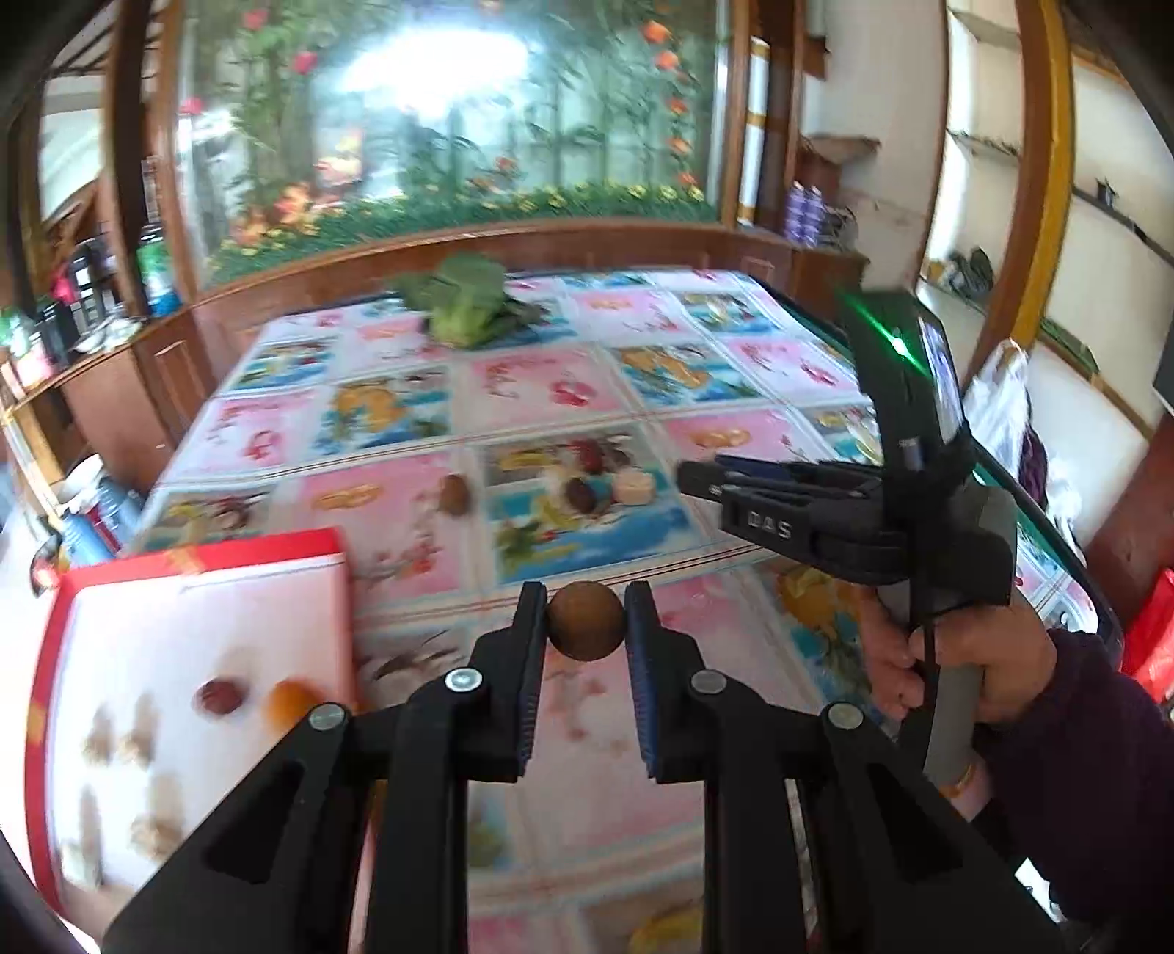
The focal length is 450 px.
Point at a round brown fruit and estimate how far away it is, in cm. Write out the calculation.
Position in the image: (586, 621)
Opposite edges: (586, 581), (586, 661)
Span in pixels = 661 − 581 = 80 px
Actual span ≈ 2.0 cm
Depth = focal length × actual span / span in pixels = 450 × 2.0 / 80 = 11.2 cm
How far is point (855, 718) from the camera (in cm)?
6.2
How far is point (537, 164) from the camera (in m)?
1.097
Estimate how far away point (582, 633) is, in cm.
10.5
